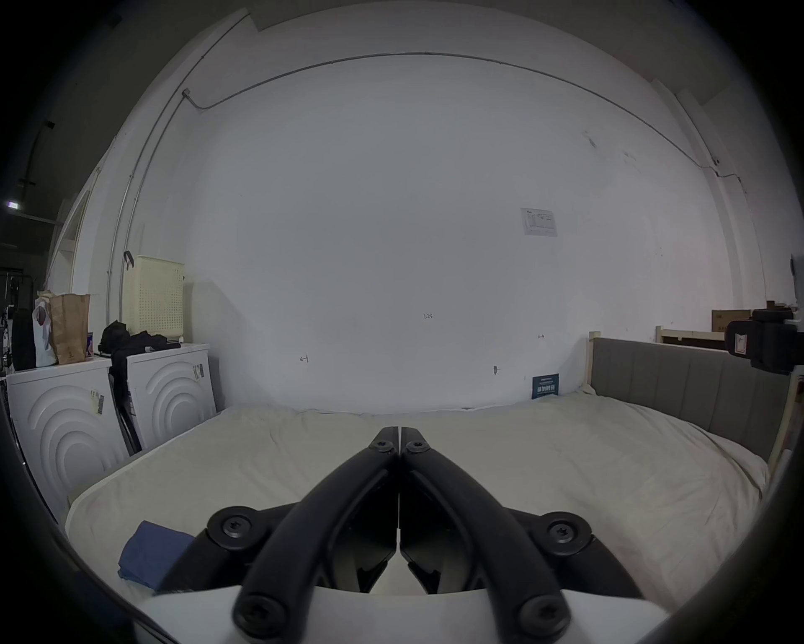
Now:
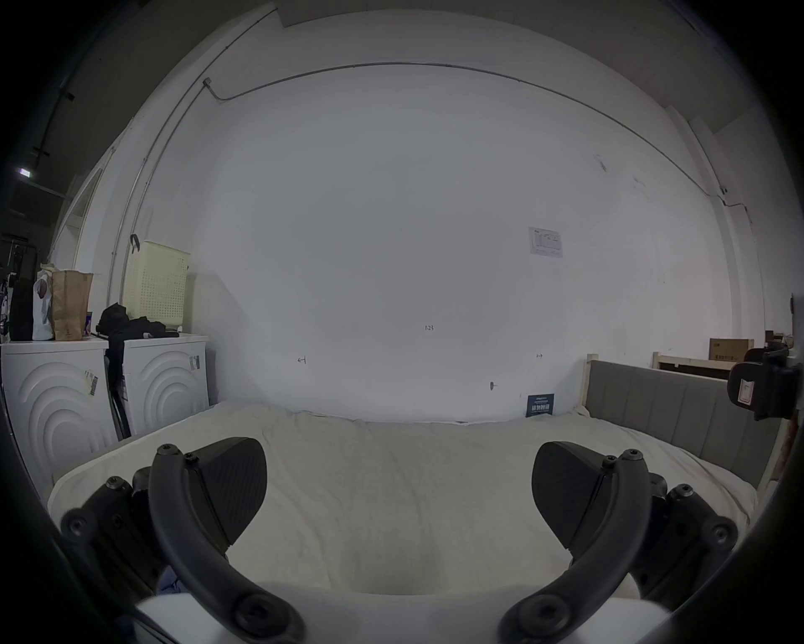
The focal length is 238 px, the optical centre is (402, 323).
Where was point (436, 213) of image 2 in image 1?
[426, 201]
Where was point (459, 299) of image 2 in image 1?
[455, 285]
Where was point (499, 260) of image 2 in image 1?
[493, 243]
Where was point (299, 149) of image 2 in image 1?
[284, 150]
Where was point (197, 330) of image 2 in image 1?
[198, 339]
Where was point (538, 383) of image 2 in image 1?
[541, 364]
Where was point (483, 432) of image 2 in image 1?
[489, 416]
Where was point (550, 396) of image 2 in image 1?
[555, 377]
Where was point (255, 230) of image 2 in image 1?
[247, 234]
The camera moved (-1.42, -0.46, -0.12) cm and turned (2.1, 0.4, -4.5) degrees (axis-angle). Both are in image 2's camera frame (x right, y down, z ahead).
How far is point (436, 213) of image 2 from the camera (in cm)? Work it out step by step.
Match in image 1: (426, 201)
Lens distortion: too large to triangulate
Estimated depth ≈ 117.2 cm
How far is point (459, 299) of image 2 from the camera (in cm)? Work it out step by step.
Match in image 1: (455, 285)
Lens distortion: small
With the camera's turn undone = (455, 285) rotated by (-2.1, -0.4, 4.5) degrees = (455, 298)
Disparity in x = 455 − 459 = -4 px, too small to triangulate
Estimated depth ≈ 115.8 cm
